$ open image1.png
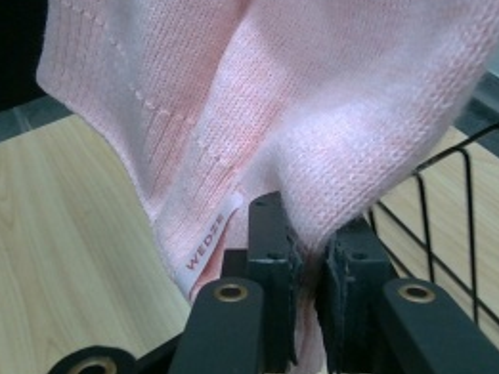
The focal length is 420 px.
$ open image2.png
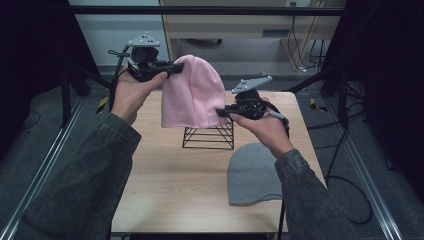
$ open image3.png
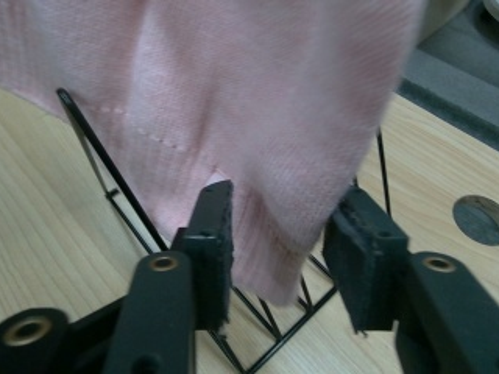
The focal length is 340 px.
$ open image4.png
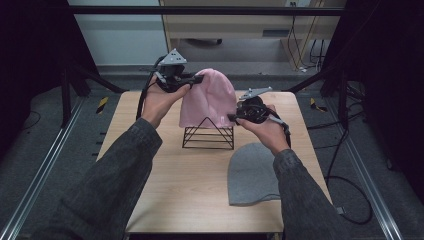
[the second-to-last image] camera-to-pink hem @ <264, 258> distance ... 113 mm
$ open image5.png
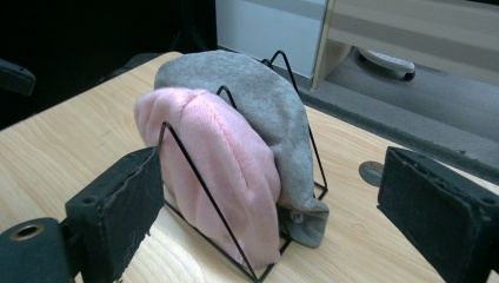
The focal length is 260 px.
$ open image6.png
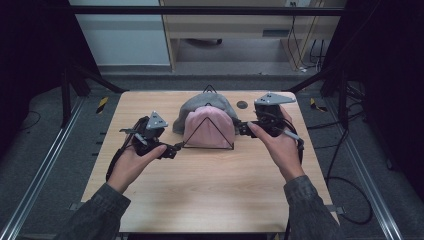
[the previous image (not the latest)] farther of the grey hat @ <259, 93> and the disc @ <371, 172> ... the disc
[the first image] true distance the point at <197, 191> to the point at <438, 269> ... 292 mm
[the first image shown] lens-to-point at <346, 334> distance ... 76 mm
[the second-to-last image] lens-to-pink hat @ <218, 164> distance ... 195 mm
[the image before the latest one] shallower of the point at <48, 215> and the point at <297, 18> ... the point at <48, 215>
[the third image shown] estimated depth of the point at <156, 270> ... 67 mm
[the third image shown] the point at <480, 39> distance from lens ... 1416 mm
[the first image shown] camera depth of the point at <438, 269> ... 358 mm
